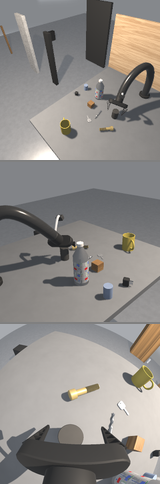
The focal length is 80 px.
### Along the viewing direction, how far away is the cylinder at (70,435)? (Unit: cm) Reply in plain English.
The cylinder at (70,435) sits about 14.5 cm away.

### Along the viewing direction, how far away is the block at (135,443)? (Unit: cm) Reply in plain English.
The block at (135,443) sits about 18.6 cm away.

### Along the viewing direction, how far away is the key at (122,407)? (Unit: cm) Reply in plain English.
The key at (122,407) sits about 26.8 cm away.

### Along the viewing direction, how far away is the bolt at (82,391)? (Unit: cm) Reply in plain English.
The bolt at (82,391) sits about 23.8 cm away.

